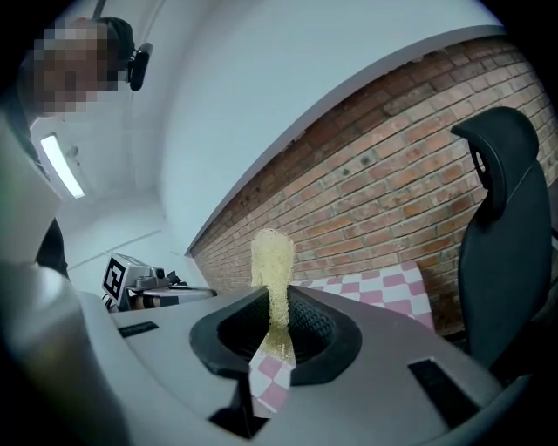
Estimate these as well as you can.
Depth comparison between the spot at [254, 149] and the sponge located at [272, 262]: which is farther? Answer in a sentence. That would be the spot at [254, 149].
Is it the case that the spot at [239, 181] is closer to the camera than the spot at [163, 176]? Yes.
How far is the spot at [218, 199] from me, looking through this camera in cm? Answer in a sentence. The camera is 80.3 centimetres from the spot at [218, 199].
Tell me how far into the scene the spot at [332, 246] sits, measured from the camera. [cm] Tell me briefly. 59.6 centimetres.
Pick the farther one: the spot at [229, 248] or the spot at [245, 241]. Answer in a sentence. The spot at [229, 248] is further.
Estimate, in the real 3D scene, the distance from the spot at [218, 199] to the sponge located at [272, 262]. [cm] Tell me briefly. Looks like 81.3 centimetres.
